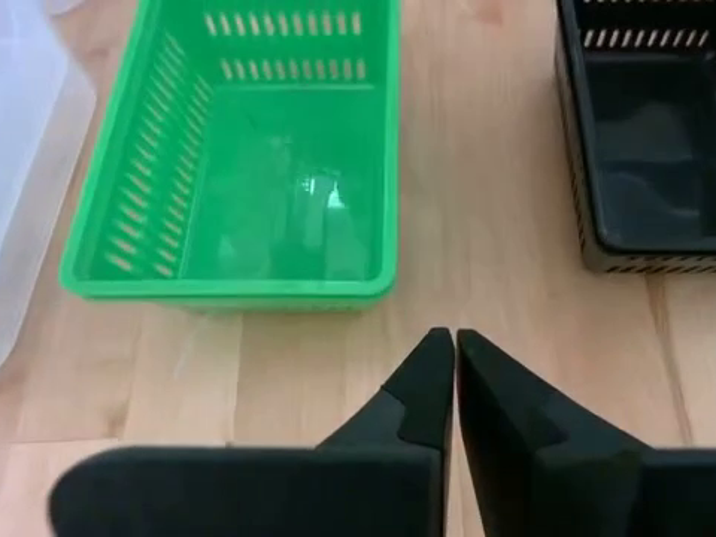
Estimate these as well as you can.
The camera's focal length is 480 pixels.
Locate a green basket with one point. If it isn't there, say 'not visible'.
(233, 149)
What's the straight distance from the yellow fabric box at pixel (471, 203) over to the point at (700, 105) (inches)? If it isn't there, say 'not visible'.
not visible
